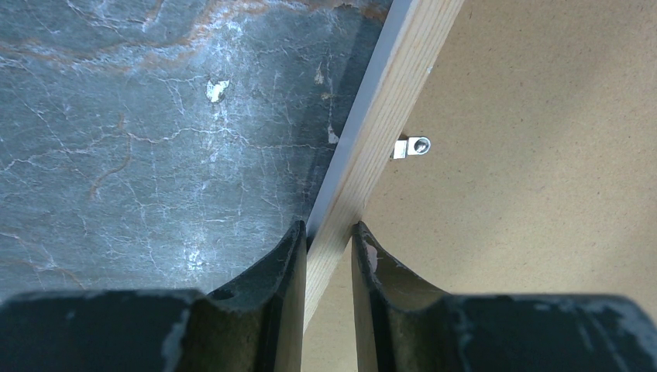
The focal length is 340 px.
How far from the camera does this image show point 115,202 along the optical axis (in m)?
0.144

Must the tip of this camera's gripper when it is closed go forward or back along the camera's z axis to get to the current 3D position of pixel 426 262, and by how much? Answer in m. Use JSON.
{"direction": "forward", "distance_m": 0.019}

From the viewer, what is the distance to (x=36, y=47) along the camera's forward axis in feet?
0.359

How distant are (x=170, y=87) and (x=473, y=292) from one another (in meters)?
0.179

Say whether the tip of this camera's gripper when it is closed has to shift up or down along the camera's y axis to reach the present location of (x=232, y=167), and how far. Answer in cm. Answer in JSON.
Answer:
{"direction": "up", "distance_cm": 2.7}

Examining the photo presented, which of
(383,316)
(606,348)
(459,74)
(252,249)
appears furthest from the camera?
(252,249)

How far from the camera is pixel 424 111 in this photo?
0.126 metres

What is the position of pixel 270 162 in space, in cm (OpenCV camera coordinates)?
(-2.6, -1.0, 14.0)

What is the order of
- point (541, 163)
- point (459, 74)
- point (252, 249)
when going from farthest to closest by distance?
1. point (252, 249)
2. point (541, 163)
3. point (459, 74)

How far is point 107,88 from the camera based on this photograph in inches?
4.66

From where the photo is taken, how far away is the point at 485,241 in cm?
16.3

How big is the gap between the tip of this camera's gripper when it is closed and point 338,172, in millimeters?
31

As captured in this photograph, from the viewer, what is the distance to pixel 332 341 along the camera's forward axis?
203 millimetres

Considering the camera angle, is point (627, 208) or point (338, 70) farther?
point (627, 208)

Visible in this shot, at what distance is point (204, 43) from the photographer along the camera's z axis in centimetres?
11.3

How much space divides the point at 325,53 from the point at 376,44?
0.018 m

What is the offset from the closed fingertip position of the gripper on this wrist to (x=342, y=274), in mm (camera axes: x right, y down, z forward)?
(6, 27, 25)

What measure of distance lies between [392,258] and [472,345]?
2.70 inches

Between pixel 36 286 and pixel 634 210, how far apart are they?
0.972 ft

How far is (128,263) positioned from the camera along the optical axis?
16.4 cm

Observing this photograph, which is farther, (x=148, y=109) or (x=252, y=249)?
(x=252, y=249)

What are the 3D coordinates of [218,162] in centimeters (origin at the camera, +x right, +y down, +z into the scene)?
(-4.7, -1.0, 13.8)

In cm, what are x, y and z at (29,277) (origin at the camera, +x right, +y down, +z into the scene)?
(-15.0, 4.4, 16.3)

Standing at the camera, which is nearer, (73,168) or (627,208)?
(73,168)

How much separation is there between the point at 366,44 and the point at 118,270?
158mm

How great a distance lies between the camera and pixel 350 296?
0.183 meters

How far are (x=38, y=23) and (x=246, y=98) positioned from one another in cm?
6.7
